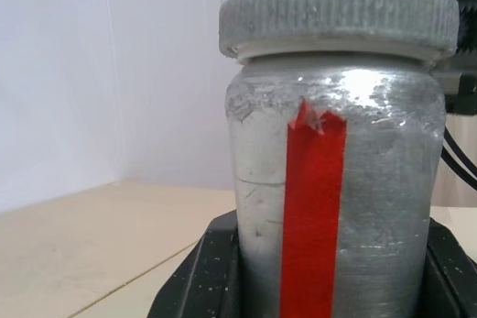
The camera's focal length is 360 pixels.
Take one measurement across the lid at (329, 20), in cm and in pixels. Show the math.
Actual size ≈ 4.2 cm
Edge pixels: (219, 20), (458, 21)
Size in pixels = √((458 - 219)² + (21 - 20)²) = 239 px
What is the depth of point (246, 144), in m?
0.065
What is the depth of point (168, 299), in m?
0.061
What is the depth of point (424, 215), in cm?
6.6
